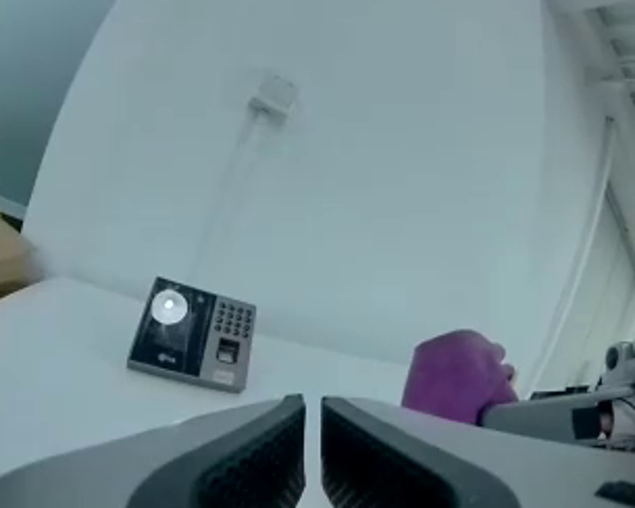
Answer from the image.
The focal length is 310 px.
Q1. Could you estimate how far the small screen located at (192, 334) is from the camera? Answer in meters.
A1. Its depth is about 0.397 m.

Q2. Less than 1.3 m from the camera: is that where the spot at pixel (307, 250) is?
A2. Yes.

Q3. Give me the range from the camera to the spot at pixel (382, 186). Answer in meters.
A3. Estimated at 0.811 m.

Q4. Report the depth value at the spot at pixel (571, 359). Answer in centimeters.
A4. Maybe 260.8 cm.

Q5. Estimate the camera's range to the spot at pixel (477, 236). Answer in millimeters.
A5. Close to 1053 mm.

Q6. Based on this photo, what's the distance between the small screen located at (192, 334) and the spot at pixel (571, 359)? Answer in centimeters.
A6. About 364.1 cm apart.

